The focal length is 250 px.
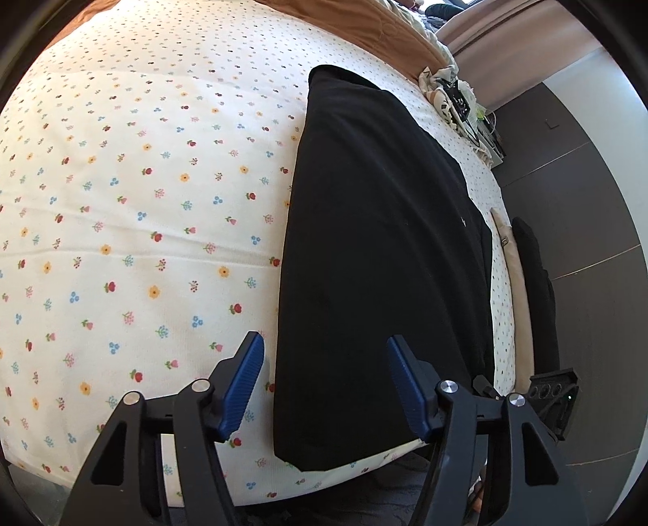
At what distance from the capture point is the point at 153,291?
4.96 inches

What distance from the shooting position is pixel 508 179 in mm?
1208

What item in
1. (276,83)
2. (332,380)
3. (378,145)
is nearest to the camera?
(332,380)

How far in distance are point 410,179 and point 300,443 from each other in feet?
0.667

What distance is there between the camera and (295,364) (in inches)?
4.77

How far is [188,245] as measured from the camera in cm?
14.5

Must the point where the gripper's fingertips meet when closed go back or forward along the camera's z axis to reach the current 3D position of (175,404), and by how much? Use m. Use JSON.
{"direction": "back", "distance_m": 0.071}

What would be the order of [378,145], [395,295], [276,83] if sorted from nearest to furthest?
[395,295]
[378,145]
[276,83]

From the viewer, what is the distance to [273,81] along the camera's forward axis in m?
0.236

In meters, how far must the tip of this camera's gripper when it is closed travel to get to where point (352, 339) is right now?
0.018

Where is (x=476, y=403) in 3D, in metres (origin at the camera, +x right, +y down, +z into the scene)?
(0.050, 0.043, 0.060)

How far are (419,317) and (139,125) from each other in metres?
0.268

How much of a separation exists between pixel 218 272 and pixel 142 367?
8.0cm

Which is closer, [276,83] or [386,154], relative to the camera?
[386,154]

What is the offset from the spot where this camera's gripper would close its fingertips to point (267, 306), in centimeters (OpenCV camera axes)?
(-3.6, -1.2, 3.1)

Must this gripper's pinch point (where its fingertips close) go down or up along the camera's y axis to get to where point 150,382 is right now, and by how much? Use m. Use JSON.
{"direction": "down", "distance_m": 0.031}

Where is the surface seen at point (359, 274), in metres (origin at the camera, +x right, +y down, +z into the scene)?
(0.022, 0.001, 0.142)

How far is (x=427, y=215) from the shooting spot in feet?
0.594

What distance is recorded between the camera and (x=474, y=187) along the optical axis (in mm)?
467

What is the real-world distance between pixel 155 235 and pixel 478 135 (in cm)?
153.8

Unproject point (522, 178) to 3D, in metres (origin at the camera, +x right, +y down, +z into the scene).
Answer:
(1.290, -0.604, 1.112)

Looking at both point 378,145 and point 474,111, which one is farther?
point 474,111

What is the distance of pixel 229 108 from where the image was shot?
189 mm

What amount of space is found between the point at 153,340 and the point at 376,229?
15.4 cm

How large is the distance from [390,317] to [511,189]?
1.676 meters

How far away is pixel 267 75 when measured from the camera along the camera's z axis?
236mm
